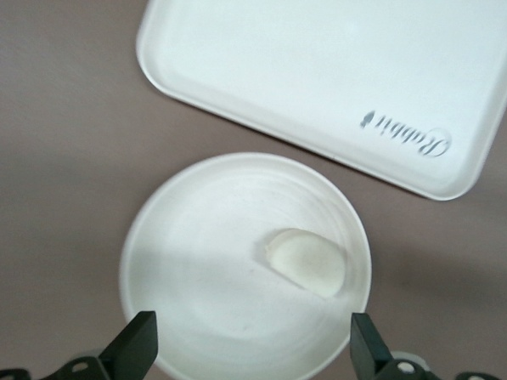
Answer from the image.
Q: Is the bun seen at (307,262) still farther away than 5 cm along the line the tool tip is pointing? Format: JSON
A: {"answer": true}
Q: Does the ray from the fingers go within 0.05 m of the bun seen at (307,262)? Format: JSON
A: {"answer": true}
